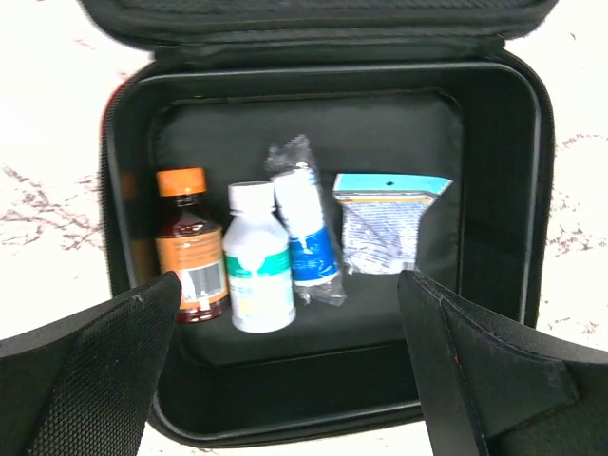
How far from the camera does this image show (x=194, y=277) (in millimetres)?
239

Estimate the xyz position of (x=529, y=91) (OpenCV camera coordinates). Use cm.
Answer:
(12.9, -8.2, 21.4)

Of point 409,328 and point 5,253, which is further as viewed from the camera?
point 5,253

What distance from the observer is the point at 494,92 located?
0.240 metres

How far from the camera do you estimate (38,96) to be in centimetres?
24.6

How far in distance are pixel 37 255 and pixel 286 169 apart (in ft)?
0.632

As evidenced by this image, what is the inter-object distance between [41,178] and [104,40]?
0.340 feet

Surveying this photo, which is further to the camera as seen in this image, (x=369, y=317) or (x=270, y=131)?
(x=369, y=317)

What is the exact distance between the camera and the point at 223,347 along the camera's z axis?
30.0 cm

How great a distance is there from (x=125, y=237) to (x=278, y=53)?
12.3 cm

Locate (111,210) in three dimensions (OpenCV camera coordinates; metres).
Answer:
(-0.101, -0.012, 0.191)

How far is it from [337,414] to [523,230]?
0.562 ft

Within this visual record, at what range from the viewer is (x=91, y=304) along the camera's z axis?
28.3cm

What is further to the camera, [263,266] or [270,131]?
[270,131]

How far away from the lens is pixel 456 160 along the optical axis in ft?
0.977

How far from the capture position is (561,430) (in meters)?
0.061

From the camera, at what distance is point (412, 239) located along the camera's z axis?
267 millimetres
